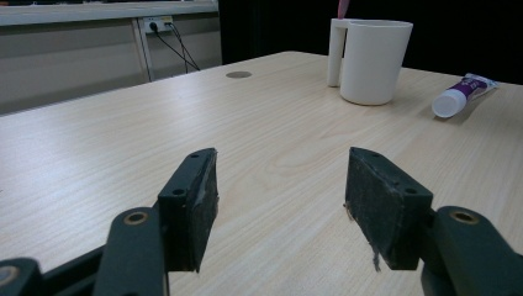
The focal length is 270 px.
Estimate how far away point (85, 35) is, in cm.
129.4
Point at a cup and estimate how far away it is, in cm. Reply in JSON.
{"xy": [373, 38], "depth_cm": 30.6}
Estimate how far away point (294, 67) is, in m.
0.546
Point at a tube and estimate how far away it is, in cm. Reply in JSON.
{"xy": [474, 85], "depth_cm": 32.5}
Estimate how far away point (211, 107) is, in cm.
35.7
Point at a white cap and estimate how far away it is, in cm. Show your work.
Position in the image: (449, 102)
Endpoints: (440, 95), (457, 111)
Span in the image = sqrt((457 - 440)**2 + (111 - 95)**2) = 23 px
True span ~ 2.5 cm
Distance = focal length * true span / span in the image = 270 * 2.5 / 23 = 29.3 cm
